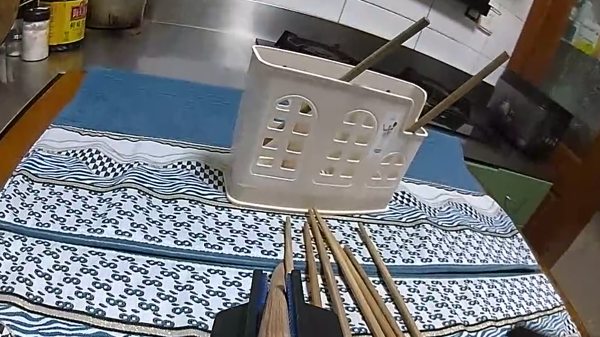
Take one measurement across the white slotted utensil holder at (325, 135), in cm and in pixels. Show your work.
True size ≈ 15.0 cm
Edge pixels: (314, 207), (345, 64)
Size in the image = √((345 − 314)² + (207 − 64)²) = 146 px
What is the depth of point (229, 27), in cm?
100.1
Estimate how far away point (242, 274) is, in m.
0.28
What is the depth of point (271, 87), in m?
0.27
